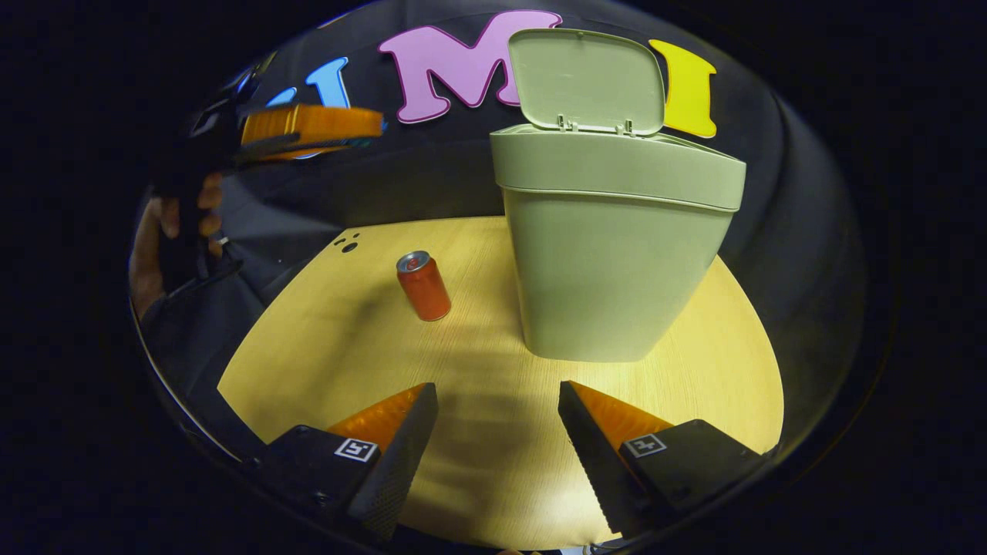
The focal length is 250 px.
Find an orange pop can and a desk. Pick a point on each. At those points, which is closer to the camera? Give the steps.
Orange pop can: at (423, 285), depth ~ 34.7 cm
Desk: at (478, 455), depth ~ 21.8 cm
Compare the depths: 21.8 < 34.7
Closer: desk
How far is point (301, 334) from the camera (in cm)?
41.1
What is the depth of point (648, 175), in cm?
11.2
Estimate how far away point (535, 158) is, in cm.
12.7
